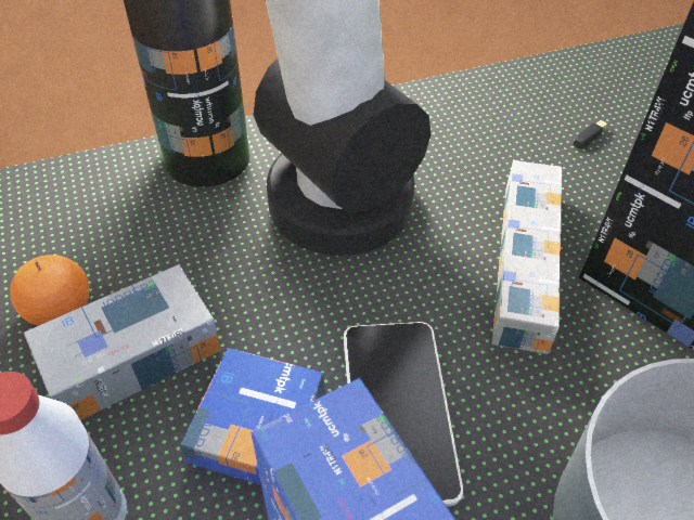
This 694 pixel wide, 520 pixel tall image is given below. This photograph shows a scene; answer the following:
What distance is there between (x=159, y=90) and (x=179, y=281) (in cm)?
17.8

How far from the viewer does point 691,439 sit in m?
0.523

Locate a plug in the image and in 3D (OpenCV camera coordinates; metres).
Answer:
(589, 134), at (0.255, -0.132, 0.737)

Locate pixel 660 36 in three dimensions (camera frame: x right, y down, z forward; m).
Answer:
(0.397, -0.283, 0.885)

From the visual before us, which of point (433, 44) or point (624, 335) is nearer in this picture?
point (624, 335)

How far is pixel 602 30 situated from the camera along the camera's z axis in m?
2.228

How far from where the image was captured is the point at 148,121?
1.913m

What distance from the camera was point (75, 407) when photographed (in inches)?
20.41

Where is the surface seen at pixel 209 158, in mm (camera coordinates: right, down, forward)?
(-132, -97, 674)

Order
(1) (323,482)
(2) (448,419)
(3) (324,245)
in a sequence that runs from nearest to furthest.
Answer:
1. (1) (323,482)
2. (2) (448,419)
3. (3) (324,245)

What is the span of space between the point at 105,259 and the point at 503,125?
438 millimetres

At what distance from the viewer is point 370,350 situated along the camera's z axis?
1.858 ft

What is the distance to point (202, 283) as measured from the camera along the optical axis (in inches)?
24.42

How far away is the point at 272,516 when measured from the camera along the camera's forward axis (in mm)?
370

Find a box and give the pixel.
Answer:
[124, 342]

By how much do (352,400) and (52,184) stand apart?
49.8cm

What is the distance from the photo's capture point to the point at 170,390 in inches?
21.66

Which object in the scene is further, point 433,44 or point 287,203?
point 433,44

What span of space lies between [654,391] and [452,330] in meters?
0.165
